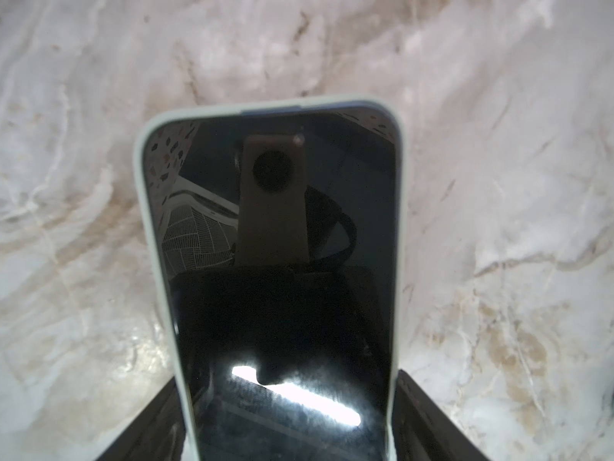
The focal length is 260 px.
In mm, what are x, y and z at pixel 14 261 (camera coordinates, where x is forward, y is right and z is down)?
(73, -92, 9)

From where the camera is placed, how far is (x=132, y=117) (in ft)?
0.240

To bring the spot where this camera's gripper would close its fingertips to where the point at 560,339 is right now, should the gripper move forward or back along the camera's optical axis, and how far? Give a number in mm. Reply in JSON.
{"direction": "forward", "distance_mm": 28}

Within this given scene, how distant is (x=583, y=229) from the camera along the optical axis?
110 millimetres

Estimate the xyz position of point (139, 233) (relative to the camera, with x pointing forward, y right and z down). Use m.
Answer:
(0.079, -0.054, 0.001)

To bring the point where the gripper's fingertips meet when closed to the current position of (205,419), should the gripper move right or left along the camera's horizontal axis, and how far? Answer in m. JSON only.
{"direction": "left", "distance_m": 0.025}

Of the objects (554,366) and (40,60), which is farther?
(554,366)

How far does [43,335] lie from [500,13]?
6.98 inches

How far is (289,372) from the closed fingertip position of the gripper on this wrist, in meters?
0.015

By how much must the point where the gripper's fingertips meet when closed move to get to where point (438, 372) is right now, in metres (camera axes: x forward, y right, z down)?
(0.020, 0.064, 0.000)

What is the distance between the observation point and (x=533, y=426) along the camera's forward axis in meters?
0.127

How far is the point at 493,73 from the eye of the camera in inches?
3.62

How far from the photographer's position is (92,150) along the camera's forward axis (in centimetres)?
7.2

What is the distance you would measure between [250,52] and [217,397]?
0.100 m

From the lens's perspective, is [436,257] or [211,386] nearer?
[211,386]

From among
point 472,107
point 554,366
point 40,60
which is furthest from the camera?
point 554,366

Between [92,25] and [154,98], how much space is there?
0.022 meters

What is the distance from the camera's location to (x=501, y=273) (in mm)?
107

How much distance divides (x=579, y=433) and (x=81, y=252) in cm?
22.8

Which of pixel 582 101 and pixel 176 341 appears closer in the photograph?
pixel 176 341

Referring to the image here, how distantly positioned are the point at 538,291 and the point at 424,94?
0.088 m

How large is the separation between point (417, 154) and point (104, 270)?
0.110 meters

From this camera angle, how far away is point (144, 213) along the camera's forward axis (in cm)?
7.5

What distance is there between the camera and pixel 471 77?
0.091 meters

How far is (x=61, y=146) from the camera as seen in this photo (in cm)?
7.1

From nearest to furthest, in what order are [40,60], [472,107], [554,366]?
[40,60] < [472,107] < [554,366]

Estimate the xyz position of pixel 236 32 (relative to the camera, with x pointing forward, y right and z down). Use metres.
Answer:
(0.075, -0.021, -0.053)
